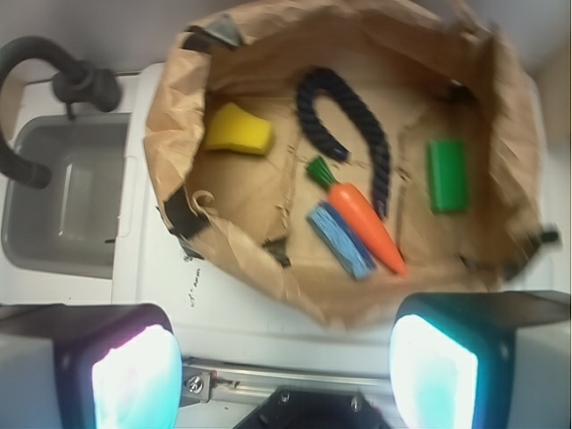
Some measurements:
Query: So how far away from us is the dark faucet in this picture? No need to be exact.
Result: 30cm
